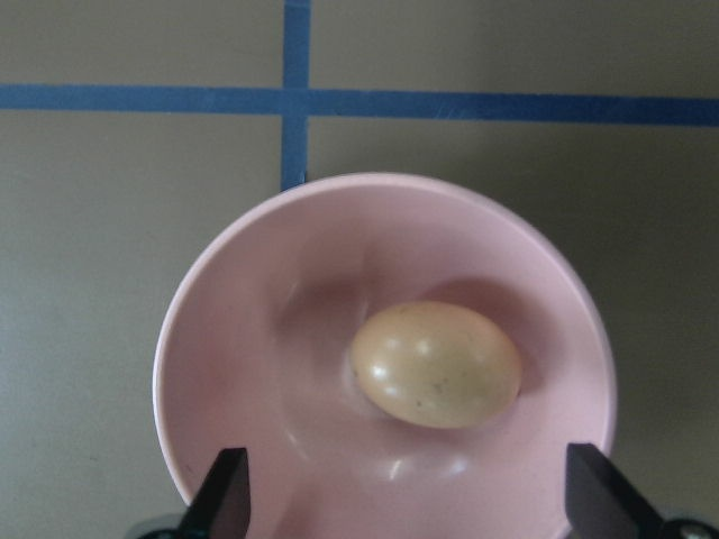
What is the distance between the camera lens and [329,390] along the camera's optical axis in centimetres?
20.6

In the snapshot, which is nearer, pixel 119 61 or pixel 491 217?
pixel 491 217

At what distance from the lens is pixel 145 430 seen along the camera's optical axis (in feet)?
0.715

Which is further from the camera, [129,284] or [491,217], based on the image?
[129,284]

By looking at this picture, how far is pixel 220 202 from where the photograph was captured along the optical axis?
202 millimetres

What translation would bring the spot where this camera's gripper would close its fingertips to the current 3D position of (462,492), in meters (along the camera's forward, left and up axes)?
(0.026, -0.023, -0.022)

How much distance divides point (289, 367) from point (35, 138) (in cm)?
13.6

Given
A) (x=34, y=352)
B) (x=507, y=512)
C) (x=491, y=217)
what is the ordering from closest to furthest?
(x=491, y=217) → (x=507, y=512) → (x=34, y=352)

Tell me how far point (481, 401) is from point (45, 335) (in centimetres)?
17.8

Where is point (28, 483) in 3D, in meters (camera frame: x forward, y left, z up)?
(0.226, 0.147, -0.094)

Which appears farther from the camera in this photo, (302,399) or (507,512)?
(302,399)

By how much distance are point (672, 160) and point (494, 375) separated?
104 millimetres

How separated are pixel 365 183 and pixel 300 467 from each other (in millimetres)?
112

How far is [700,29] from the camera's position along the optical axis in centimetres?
18.3

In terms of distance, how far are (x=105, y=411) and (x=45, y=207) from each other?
88 mm

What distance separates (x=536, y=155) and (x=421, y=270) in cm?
6.0

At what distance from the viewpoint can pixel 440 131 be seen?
19.4 centimetres

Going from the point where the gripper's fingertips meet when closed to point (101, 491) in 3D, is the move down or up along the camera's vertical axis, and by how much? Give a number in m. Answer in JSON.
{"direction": "down", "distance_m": 0.038}

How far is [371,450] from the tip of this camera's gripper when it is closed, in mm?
47

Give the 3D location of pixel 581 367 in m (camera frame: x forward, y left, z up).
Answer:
(0.157, -0.066, -0.030)

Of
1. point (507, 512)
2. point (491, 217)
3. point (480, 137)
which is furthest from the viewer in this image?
point (480, 137)

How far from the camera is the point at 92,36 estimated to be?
0.199m

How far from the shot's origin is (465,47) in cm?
18.9

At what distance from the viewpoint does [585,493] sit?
0.433ft

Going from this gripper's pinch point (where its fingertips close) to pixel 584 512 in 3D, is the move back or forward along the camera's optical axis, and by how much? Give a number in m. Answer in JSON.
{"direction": "back", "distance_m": 0.027}

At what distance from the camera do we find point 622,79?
187 millimetres

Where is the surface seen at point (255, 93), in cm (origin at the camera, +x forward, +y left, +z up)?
(19.7, 4.1, 6.6)
